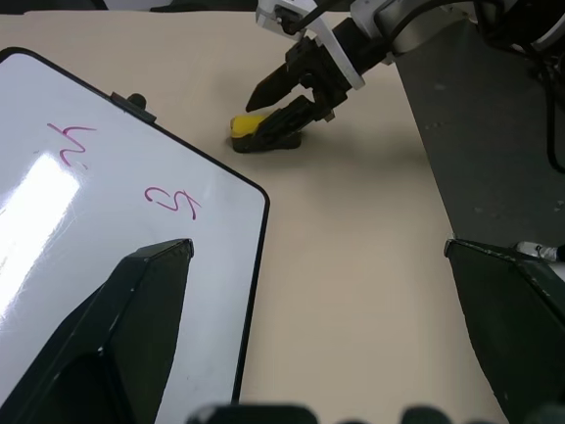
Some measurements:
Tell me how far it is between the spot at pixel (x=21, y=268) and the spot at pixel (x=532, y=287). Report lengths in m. It comes to 0.203 m.
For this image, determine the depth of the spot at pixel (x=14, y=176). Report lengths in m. It's about 0.202 m away.
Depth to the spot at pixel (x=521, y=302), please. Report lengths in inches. I'd estimate 2.8 in.
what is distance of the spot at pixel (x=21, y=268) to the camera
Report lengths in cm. I'd say 18.1 cm.
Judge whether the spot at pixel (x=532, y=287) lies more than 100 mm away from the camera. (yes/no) no
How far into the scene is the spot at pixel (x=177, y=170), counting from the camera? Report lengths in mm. It's roughly 270 mm from the lens.
